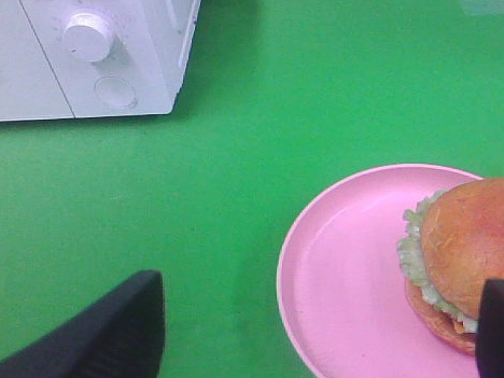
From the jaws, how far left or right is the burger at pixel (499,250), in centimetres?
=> Right by 10.3 centimetres
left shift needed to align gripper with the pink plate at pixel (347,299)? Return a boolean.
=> False
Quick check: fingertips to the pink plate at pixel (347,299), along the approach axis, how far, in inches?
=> 9.2 inches
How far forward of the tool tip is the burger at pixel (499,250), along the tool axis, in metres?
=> 0.171 metres
